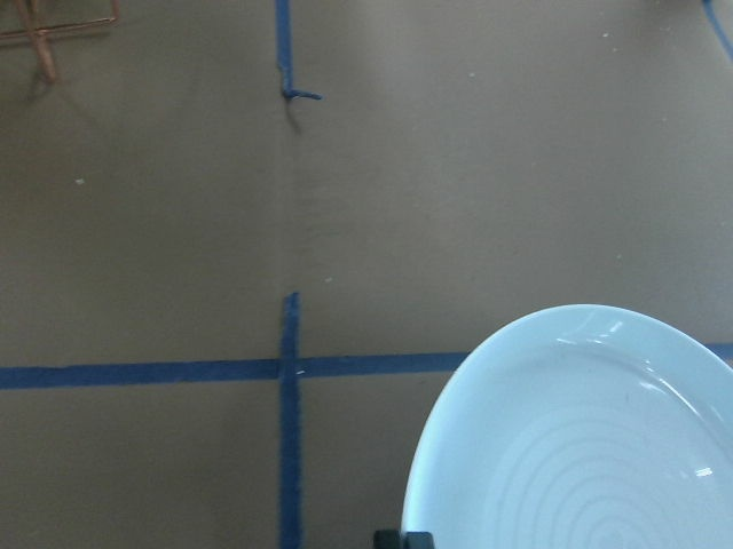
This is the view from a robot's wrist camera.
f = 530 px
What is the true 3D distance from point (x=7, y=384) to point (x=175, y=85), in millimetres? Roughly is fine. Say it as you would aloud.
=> One hundred eighty-seven millimetres
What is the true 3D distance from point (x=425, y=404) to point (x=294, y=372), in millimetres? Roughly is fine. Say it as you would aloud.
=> Sixty-four millimetres
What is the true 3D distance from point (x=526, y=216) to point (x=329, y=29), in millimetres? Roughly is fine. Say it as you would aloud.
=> One hundred eighty-five millimetres
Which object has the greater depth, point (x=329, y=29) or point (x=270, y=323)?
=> Point (x=329, y=29)
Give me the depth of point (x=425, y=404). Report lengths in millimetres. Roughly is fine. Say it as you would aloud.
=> Two hundred fifty-three millimetres
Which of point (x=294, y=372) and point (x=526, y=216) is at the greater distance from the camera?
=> Point (x=526, y=216)
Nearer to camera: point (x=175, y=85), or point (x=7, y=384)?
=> Point (x=7, y=384)
